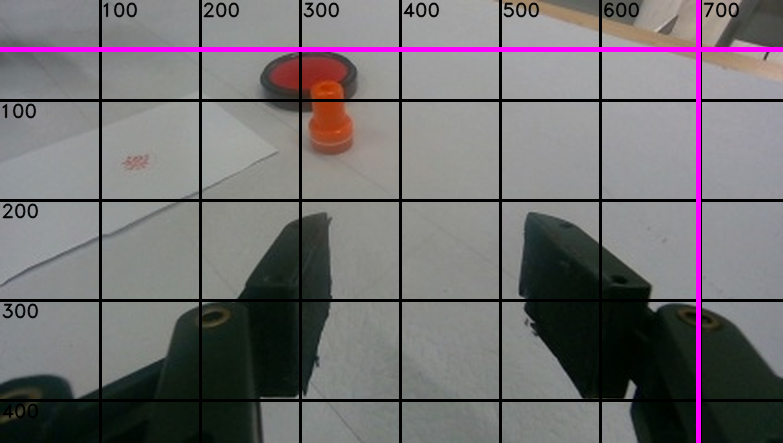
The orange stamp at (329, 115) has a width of 2.2 centimetres.
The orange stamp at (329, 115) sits 22.7 centimetres from the camera.
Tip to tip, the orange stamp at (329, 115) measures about 4.1 centimetres.
